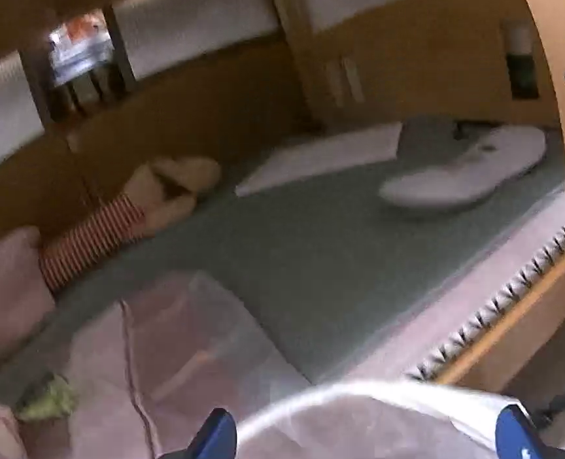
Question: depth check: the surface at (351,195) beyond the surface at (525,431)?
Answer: Yes

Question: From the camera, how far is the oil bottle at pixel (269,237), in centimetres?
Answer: I'd need a view that shows the oil bottle, and this one doesn't.

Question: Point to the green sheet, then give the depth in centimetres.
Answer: (349,249), 66.2 centimeters

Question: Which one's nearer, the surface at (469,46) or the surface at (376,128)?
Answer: The surface at (469,46)

